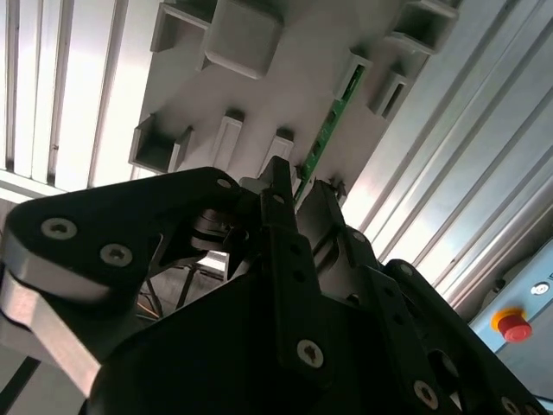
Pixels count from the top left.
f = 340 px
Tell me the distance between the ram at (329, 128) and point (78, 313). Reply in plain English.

~25.0 cm

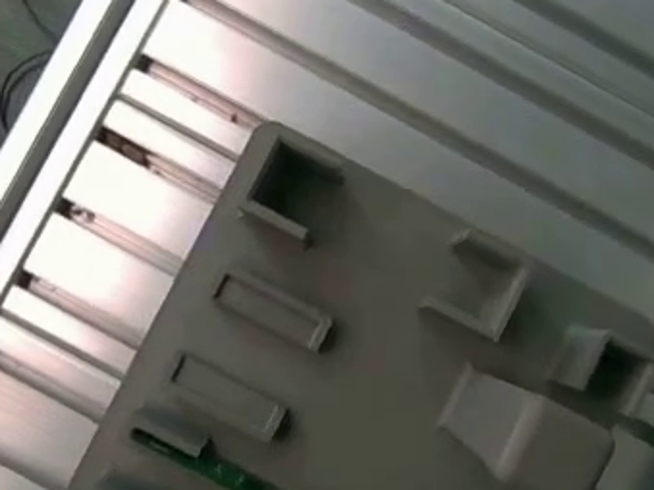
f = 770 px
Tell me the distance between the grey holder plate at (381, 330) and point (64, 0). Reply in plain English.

~104.6 cm

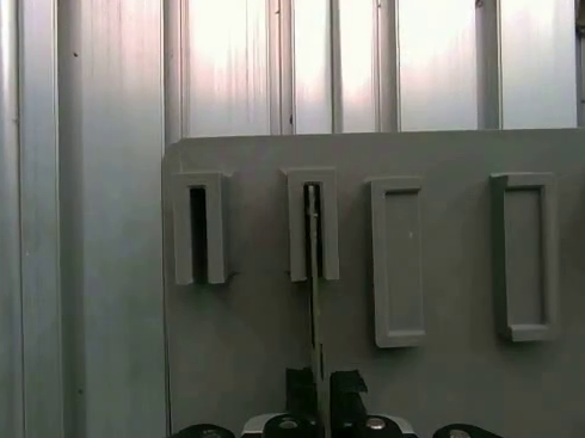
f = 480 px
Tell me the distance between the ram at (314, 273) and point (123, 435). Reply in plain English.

~9.8 cm

